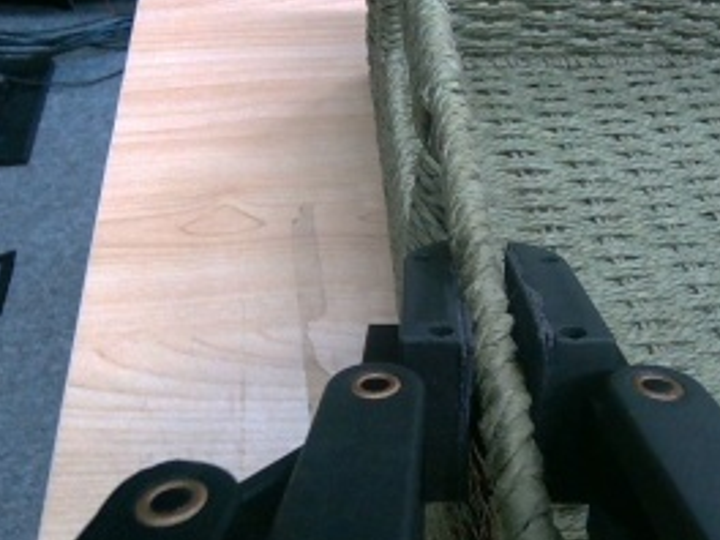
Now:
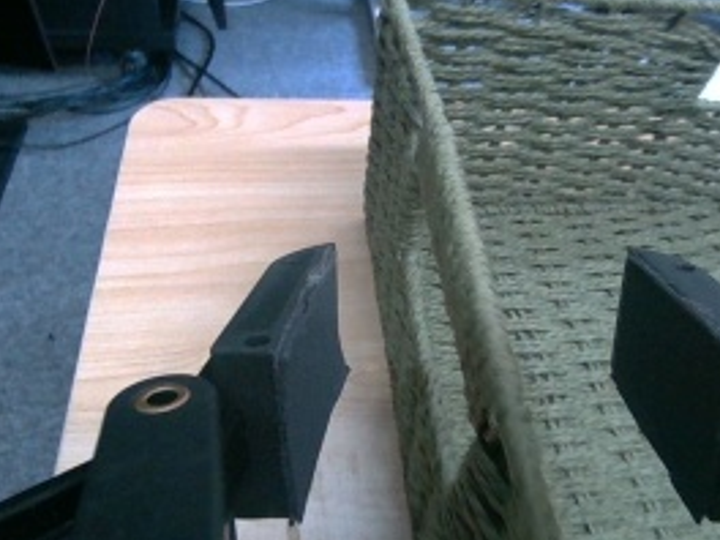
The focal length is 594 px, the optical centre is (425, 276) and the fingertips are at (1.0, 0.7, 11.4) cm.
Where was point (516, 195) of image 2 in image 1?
[525, 45]
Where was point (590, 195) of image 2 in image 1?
[603, 45]
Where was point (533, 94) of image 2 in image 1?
out of view
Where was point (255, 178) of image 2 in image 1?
[264, 43]
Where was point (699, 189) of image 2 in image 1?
out of view
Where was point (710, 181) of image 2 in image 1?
out of view
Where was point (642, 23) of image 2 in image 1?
out of view
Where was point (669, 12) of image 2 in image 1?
out of view
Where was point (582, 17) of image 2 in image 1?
out of view
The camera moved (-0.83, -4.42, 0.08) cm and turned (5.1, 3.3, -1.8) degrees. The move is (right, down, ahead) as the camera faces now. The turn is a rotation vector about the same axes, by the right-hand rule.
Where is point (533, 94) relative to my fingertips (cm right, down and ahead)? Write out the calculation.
In image 1: out of view, so can't triangulate
Estimated depth ≈ 24.9 cm
Right of the camera = (x - centre x) * depth / focal length = (533 - 425) * 24.9 / 594 = 4.5 cm
Down from the camera = (y - centre y) * depth / focal length = (94 - 276) * 24.9 / 594 = -7.6 cm
From the fingertips = (right, down, depth) - fingertips = (4.5, -7.6, 24.9) - (1.0, 0.7, 11.4) = (3.5, -8.3, 13.5) cm
Between the fingers? no
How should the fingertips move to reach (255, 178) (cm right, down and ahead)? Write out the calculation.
In image 1: (264, 43)
Lens distortion: small
Corrected for the turn = (264, 43) rotated by (-5.1, -3.3, 1.8) degrees = (239, 93)
Disparity in y = 93 - 178 = -85 px
Pixels from centre = 93 - 276 = -183 px
Depth = (focal length * move down - pixels from centre * move ahead) / disparity = (594 * (-4.42) - (-183) * 0.08) / (-85) = (-2625.48 - (-14.64)) / (-85) = -2610.84 / (-85) = 30.7 cm
Right of the camera = (x - centre x) * depth / focal length = (255 - 425) * 30.7 / 594 = -8.8 cm
Down from the camera = (y - centre y) * depth / focal length = (178 - 276) * 30.7 / 594 = -5.1 cm
From the fingertips = (right, down, depth) - fingertips = (-8.8, -5.1, 30.7) - (1.0, 0.7, 11.4) = (-9.8, -5.8, 19.3) cm
Between the fingers? no
